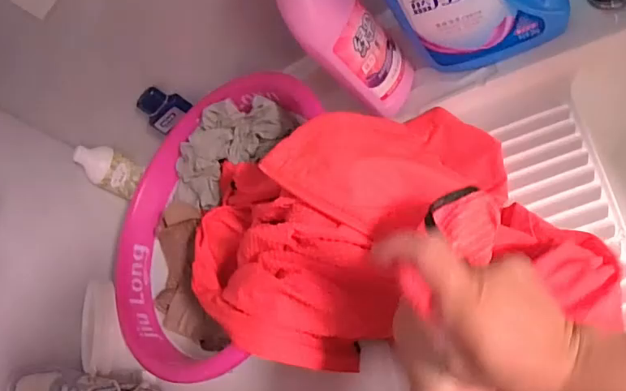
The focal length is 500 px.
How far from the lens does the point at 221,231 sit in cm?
56.5

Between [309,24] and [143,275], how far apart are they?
0.38 metres

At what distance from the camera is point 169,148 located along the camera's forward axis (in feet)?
2.20

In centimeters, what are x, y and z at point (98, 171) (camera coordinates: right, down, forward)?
(-34.8, -4.6, 75.0)

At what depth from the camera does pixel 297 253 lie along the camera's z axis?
16.23 inches

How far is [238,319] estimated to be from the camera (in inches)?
16.85

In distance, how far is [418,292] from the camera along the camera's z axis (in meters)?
0.26

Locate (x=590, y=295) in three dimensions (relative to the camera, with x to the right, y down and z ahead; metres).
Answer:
(0.184, 0.065, 0.291)

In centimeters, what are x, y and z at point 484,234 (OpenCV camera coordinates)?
(12.0, 2.7, 33.6)

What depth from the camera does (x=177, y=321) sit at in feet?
1.94

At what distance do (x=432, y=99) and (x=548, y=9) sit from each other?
17.0 cm

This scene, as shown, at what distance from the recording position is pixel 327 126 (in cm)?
46.5

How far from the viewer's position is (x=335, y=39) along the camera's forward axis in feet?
1.60

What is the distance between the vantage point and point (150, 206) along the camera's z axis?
0.66 meters
